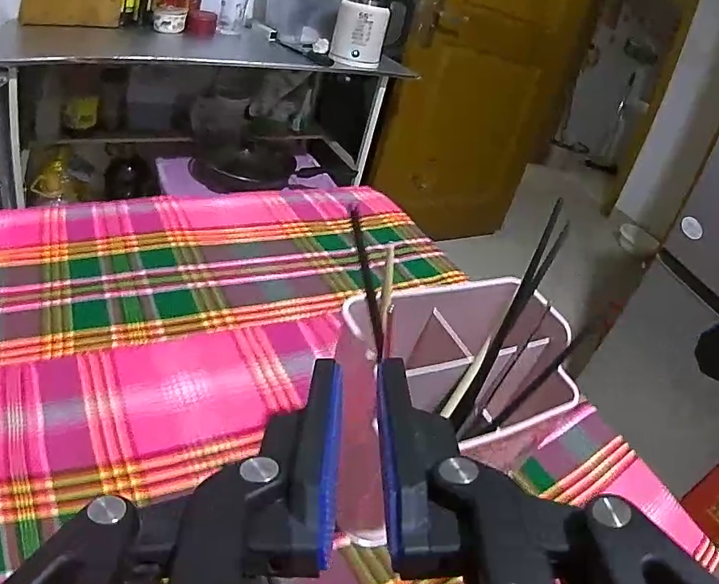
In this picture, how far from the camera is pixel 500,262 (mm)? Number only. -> 2098
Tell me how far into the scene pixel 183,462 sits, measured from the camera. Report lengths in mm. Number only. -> 318
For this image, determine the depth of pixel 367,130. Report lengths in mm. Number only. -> 1437
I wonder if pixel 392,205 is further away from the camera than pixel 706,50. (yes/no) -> No.
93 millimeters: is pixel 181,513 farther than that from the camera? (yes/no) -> No.
